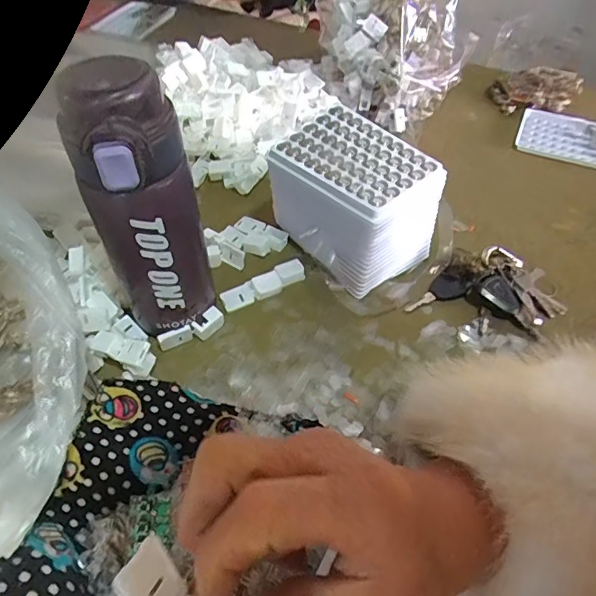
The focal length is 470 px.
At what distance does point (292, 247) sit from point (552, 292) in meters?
0.242

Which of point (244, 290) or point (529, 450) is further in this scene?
point (244, 290)

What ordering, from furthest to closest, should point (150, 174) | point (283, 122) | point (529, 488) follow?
point (283, 122) → point (150, 174) → point (529, 488)

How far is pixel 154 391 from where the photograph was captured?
1.086 ft

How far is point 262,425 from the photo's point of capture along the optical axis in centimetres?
33.0

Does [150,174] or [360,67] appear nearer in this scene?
[150,174]

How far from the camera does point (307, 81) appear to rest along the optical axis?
60.4cm

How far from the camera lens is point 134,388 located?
1.092 feet

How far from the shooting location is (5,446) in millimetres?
274

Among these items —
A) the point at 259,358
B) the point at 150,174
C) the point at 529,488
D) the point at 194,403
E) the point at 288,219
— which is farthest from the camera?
the point at 288,219

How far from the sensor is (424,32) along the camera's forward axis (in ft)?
1.833

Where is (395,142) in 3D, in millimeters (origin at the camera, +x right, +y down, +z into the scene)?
(83, -132, 397)

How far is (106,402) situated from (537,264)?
396 millimetres

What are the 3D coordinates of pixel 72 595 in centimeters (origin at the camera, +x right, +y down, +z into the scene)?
(-11.8, 15.6, 24.6)

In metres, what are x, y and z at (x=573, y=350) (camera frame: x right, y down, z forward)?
(0.174, 0.033, 0.297)

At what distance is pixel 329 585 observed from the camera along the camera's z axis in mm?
171

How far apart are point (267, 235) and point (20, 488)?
289 millimetres

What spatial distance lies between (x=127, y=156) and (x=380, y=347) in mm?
237

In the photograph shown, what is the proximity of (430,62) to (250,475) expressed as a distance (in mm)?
573

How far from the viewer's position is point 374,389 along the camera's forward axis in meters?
0.361

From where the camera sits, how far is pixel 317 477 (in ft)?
0.536

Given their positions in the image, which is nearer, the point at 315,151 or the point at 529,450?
the point at 529,450

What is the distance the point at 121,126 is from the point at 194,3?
2.764 ft
